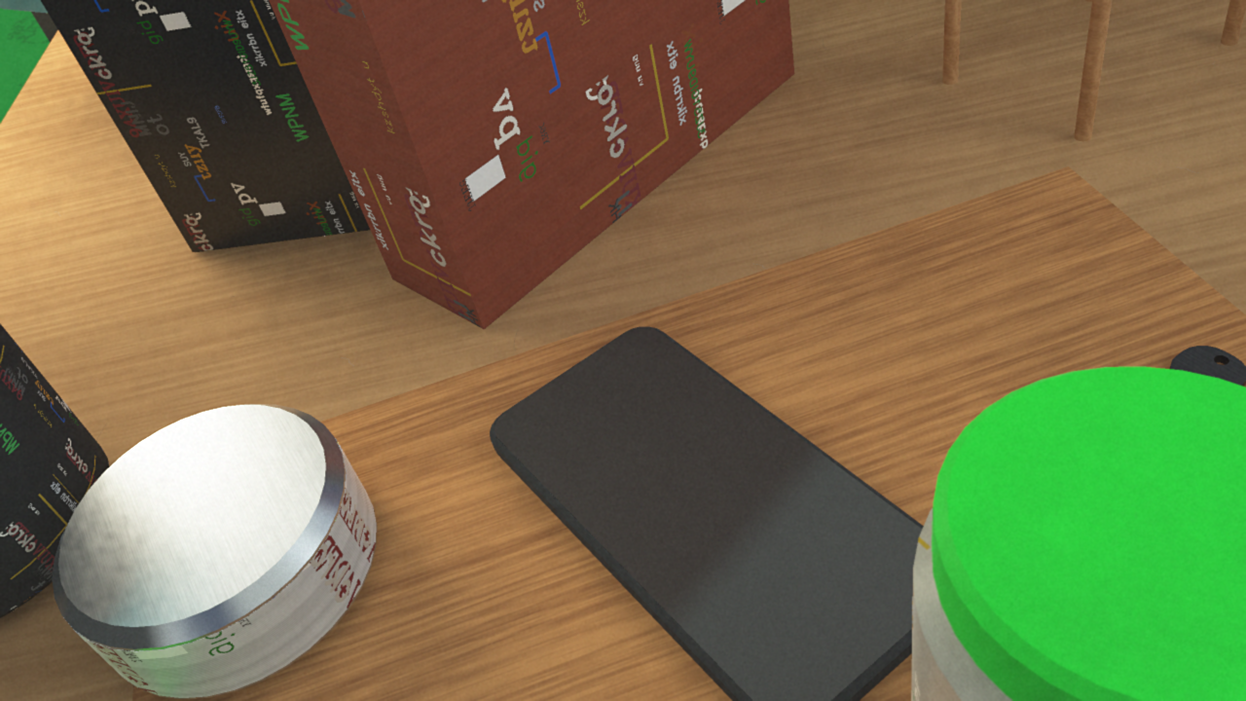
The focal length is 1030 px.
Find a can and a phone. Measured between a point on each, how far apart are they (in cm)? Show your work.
Can: at (216, 551), depth: about 27.8 cm
Phone: at (720, 521), depth: about 28.8 cm
Gap across the image: about 13.7 cm
Depth gap = 28.8 - 27.8 = 1.0 cm
Total distance = sqrt(gap across the image^2 + depth gap^2) = sqrt(13.7^2 + 1.0^2) = 13.7 cm
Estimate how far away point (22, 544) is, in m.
0.311
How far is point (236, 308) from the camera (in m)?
0.417
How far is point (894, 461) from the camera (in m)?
0.301
